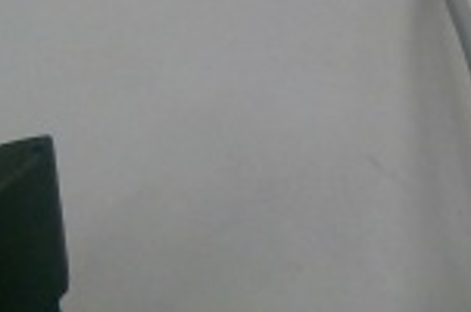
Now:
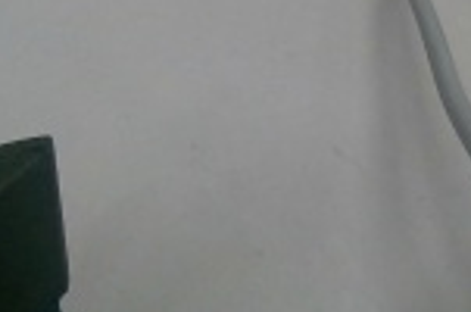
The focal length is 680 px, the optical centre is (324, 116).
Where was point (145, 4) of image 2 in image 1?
[182, 9]
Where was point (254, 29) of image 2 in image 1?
[291, 35]
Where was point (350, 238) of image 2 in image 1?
[390, 252]
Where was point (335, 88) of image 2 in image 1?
[373, 97]
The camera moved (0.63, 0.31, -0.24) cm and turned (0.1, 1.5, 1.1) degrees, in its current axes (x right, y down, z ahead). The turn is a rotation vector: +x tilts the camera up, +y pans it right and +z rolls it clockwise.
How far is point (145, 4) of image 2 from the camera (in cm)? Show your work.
Same point in image 1: (182, 9)
Lens distortion: small
Without the rotation = (182, 9) rotated by (-0.1, -1.5, -1.1) degrees = (161, 13)
Shift in x = 161 - 145 = 16 px
Pixels from centre = 161 - 324 = -163 px
Depth = (focal length * move right - pixels from centre * move ahead) / shift = (680 * 0.63 - (-163) * (-0.24)) / 16 = (428.4 - 39.12) / 16 = 389.28 / 16 = 24.3 cm
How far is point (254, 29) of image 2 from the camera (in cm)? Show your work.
Same point in image 1: (291, 35)
Lens distortion: small
Without the rotation = (291, 35) rotated by (-0.1, -1.5, -1.1) degrees = (272, 37)
Shift in x = 272 - 254 = 18 px
Pixels from centre = 272 - 324 = -52 px
Depth = (focal length * move right - pixels from centre * move ahead) / shift = (680 * 0.63 - (-52) * (-0.24)) / 18 = (428.4 - 12.48) / 18 = 415.92 / 18 = 23.1 cm
